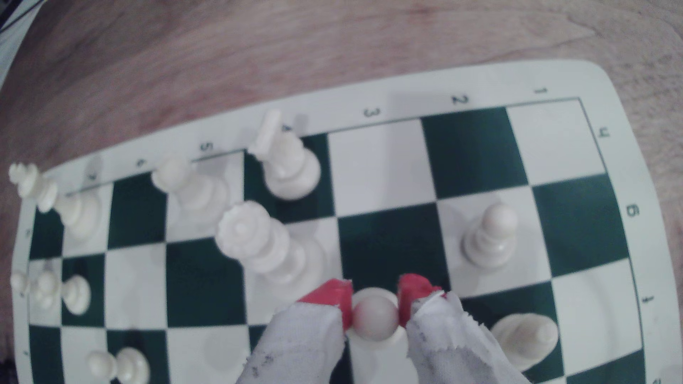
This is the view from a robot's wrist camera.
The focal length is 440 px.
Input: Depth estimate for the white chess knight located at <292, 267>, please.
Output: 13.9 cm.
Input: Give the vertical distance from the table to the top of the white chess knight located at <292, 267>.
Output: 5.1 cm.
